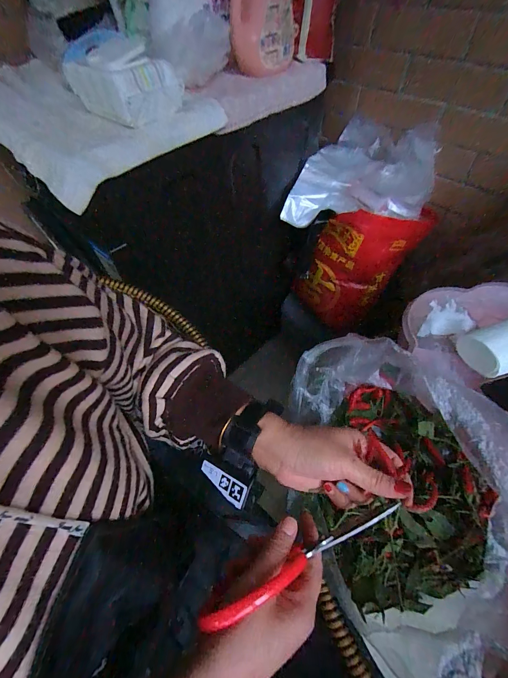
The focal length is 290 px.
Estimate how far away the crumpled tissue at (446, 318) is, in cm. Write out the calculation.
Edge pixels: (418, 329), (475, 327)
Actual size ≈ 8.1 cm
Apparent size = √((475 - 418)² + (329 - 327)²) = 57 px
Distance = focal length · actual size / apparent size = 290 · 8.1 / 57 = 41.2 cm
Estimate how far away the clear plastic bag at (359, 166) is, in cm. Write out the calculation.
Edge pixels: (288, 194), (434, 183)
Actual size ≈ 36.1 cm
Apparent size = √((434 - 288)² + (194 - 183)²) = 146 px
Distance = focal length · actual size / apparent size = 290 · 36.1 / 146 = 71.7 cm
